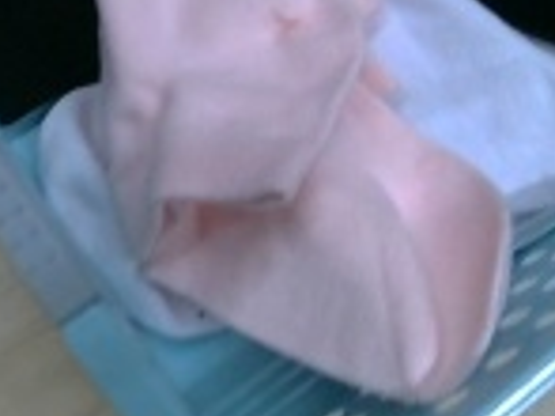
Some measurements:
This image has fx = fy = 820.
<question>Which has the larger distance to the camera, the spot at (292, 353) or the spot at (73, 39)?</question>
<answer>the spot at (73, 39)</answer>
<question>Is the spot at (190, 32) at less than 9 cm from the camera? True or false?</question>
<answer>false</answer>
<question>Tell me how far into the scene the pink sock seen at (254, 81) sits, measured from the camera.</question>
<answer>21.8 cm</answer>
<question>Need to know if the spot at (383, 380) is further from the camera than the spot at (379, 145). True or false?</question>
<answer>false</answer>
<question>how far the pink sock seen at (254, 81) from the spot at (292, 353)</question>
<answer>7.0 cm</answer>
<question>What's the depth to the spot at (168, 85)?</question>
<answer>21.4 cm</answer>
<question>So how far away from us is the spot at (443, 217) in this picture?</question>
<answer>21.8 cm</answer>
